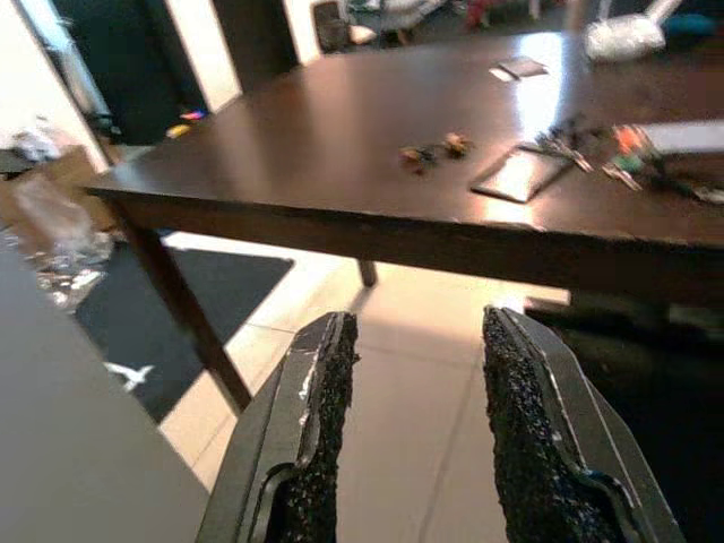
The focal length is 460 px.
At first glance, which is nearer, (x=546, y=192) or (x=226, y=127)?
(x=546, y=192)

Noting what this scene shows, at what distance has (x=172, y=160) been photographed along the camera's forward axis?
0.78 meters

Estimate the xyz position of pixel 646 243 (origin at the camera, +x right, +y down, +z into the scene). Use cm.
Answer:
(22.0, -2.1, 35.6)

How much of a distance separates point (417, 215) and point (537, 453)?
0.39 meters

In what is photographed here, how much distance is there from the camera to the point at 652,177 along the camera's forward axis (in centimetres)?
41.7

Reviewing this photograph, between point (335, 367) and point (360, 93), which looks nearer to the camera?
point (335, 367)

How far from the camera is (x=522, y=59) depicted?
79.0 centimetres

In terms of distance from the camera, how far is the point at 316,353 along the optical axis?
89 mm

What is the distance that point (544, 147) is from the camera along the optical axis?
499 millimetres

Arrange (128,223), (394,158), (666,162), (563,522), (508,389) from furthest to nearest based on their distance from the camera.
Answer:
(128,223) → (394,158) → (666,162) → (508,389) → (563,522)

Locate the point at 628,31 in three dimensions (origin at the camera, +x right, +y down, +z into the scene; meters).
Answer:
(0.392, -0.357, 0.679)

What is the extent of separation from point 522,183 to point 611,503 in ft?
1.39

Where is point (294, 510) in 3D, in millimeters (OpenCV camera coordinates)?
(-10, 35, 66)

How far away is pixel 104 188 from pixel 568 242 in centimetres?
69.4

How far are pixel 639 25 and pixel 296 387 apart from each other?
0.82 meters

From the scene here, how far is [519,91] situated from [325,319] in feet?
2.21

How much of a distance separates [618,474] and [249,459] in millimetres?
53

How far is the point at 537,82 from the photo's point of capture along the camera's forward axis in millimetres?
686

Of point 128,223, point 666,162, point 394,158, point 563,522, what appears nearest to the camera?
point 563,522

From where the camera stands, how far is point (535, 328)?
0.308 ft

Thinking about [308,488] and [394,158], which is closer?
[308,488]

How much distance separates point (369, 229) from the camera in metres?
0.49

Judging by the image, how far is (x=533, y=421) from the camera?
0.07m
